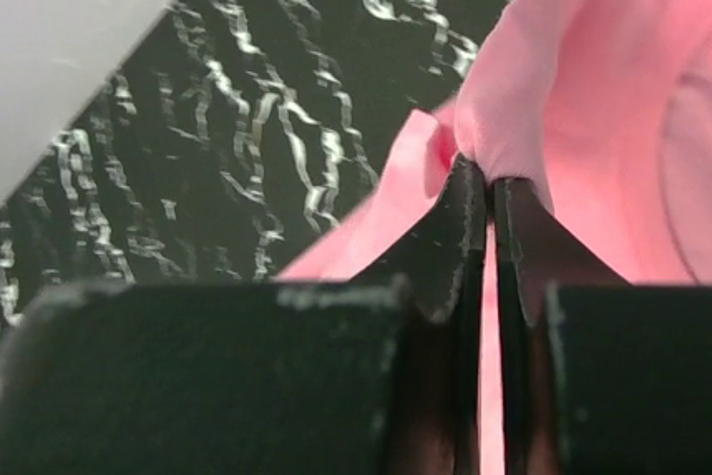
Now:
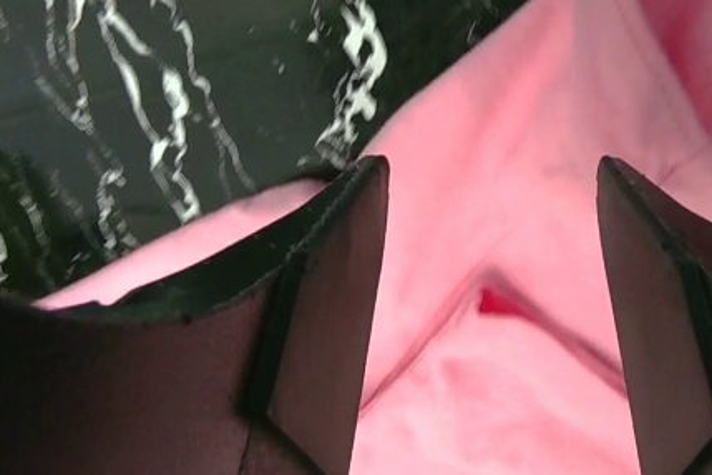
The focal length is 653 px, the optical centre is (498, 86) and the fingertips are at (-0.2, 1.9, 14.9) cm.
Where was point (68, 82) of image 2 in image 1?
[248, 166]
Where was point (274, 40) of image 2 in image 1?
[407, 81]
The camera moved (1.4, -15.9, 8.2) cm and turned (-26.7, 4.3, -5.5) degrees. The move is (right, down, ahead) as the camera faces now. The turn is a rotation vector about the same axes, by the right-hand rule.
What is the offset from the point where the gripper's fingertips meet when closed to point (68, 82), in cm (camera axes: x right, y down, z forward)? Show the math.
Same point in image 1: (248, 166)
Lens distortion: small
Corrected for the turn = (248, 166) rotated by (26.7, -4.3, 5.5) degrees = (179, -181)
Parallax in y = -181 - 82 = -263 px
Pixels from centre = -181 - 86 = -267 px
Depth = (focal length * move down - pixels from centre * move ahead) / parallax = (653 * (-15.9) - (-267) * 8.2) / (-263) = (-10382.7 - (-2189.4)) / (-263) = -8193.3 / (-263) = 31.2 cm
Right of the camera: about -20.8 cm
Down from the camera: about -0.2 cm
Offset = (right, down, depth) - fingertips = (-20.8, -0.2, 31.2) - (-0.2, 1.9, 14.9) = (-20.6, -2.1, 16.3) cm
Would closing now pinch that exact spot? no
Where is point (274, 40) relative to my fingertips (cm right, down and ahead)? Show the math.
Same point in image 1: (407, 81)
Lens distortion: small
Corrected for the turn = (407, 81) rotated by (26.7, -4.3, 5.5) degrees = (358, -264)
Parallax in y = -264 - 40 = -304 px
Pixels from centre = -264 - 86 = -350 px
Depth = (focal length * move down - pixels from centre * move ahead) / parallax = (653 * (-15.9) - (-350) * 8.2) / (-304) = (-10382.7 - (-2870)) / (-304) = -7512.7 / (-304) = 24.7 cm
Right of the camera = (x - centre x) * depth / focal length = (274 - 498) * 24.7 / 653 = -8.5 cm
Down from the camera = (y - centre y) * depth / focal length = (40 - 86) * 24.7 / 653 = -1.7 cm
Offset = (right, down, depth) - fingertips = (-8.5, -1.7, 24.7) - (-0.2, 1.9, 14.9) = (-8.3, -3.6, 9.8) cm
Would closing now pinch that exact spot? no
